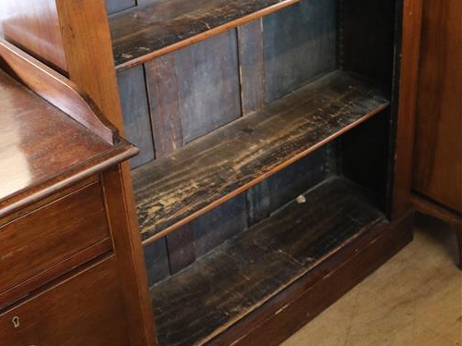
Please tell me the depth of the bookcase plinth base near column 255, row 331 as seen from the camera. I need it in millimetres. 2351 millimetres.
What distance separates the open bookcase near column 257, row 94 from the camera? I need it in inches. 98.8 inches.
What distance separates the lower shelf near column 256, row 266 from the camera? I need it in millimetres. 2493 millimetres.
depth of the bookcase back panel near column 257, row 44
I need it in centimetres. 246.3 centimetres.
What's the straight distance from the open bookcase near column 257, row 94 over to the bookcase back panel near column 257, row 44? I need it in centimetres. 12.0 centimetres.
